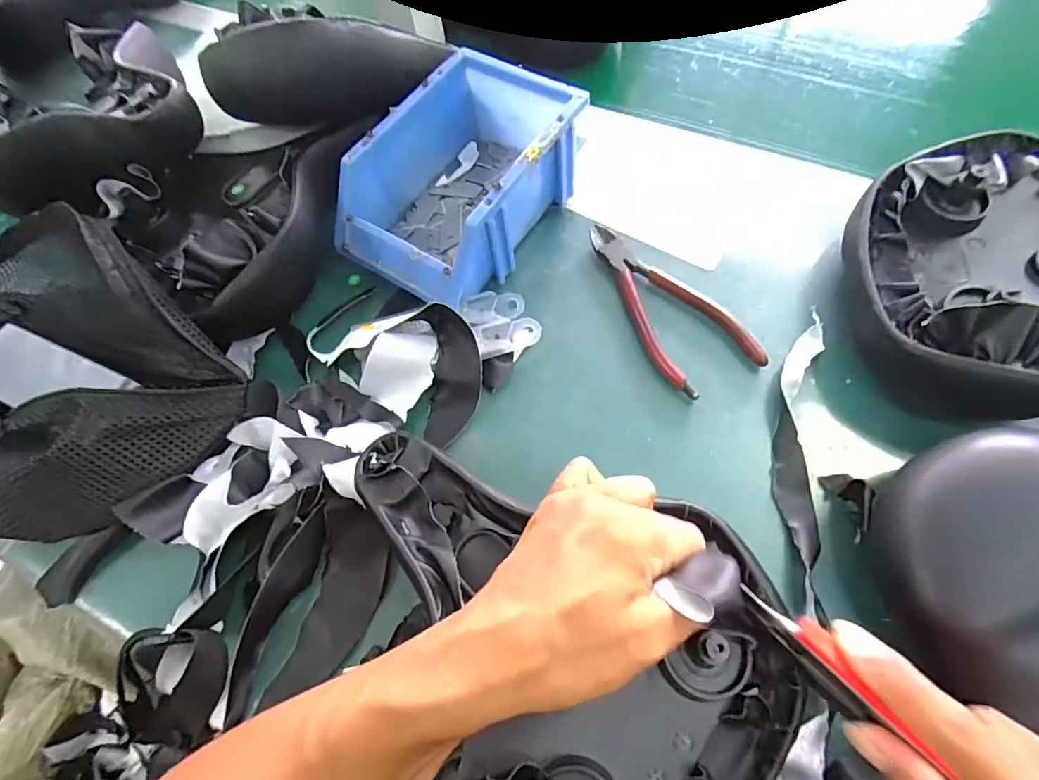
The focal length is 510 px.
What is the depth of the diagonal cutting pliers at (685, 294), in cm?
37.1
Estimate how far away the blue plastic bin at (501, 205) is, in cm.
38.2
